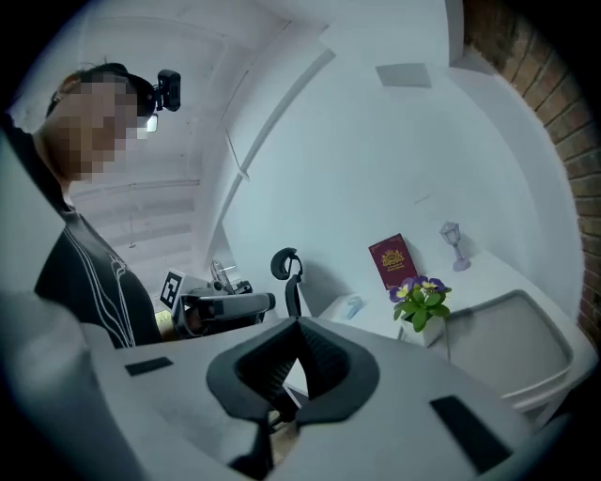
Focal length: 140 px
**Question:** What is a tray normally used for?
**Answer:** Holding or carrying items

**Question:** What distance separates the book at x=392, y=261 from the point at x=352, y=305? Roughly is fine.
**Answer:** 26 cm.

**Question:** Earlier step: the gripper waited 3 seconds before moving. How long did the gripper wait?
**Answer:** 3 seconds

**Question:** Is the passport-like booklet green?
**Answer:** No, it's dark red.

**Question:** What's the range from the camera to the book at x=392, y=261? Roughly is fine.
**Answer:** 55 cm.

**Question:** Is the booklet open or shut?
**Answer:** The booklet is shut.

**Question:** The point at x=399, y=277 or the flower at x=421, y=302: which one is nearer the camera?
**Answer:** The flower at x=421, y=302.

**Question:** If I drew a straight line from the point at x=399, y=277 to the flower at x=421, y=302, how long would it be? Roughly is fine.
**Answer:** 42 cm.

